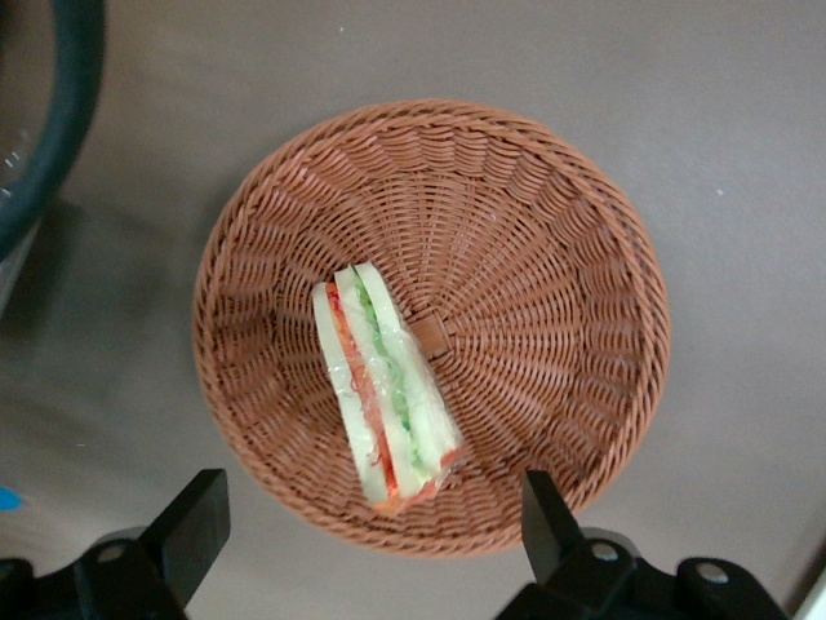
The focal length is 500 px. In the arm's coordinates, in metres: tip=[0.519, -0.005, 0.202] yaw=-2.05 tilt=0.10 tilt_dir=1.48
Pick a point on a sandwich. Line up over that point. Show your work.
Sandwich: at (386, 398)
Going straight down, the gripper lands at: (412, 366)
Offset right in the picture ~ -0.013 m
Offset up in the picture ~ -0.014 m
Picture right, in the arm's axes = (cos(yaw), sin(yaw)) = (cos(-2.05), sin(-2.05)) = (-0.461, -0.887)
Picture up, in the arm's axes = (-sin(yaw), cos(yaw)) = (0.887, -0.461)
Move = offset right * picture right + offset up * picture up = -0.013 * (-0.461, -0.887) + (-0.014) * (0.887, -0.461) = (-0.006, 0.018) m
Target = tip + move = (0.519, -0.005) + (-0.006, 0.018) = (0.513, 0.013) m
Length of the move = sqrt((-0.006)**2 + 0.018**2) = 0.019 m
Lined up to begin with (within 0.02 m)? 0.019 < 0.02, so yes
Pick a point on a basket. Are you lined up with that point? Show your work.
Basket: at (555, 234)
Going straight down, the gripper lands at: (412, 366)
Offset right in the picture ~ 0.088 m
Offset up in the picture ~ 0.069 m
Picture right, in the arm's axes = (cos(yaw), sin(yaw)) = (cos(-2.05), sin(-2.05)) = (-0.461, -0.887)
Picture up, in the arm's axes = (-sin(yaw), cos(yaw)) = (0.887, -0.461)
Move = offset right * picture right + offset up * picture up = 0.088 * (-0.461, -0.887) + 0.069 * (0.887, -0.461) = (0.021, -0.110) m
Target = tip + move = (0.519, -0.005) + (0.021, -0.110) = (0.540, -0.115) m
Length of the move = sqrt(0.021**2 + (-0.110)**2) = 0.112 m
Lined up (within 0.02 m)? 0.112 >= 0.02, so no
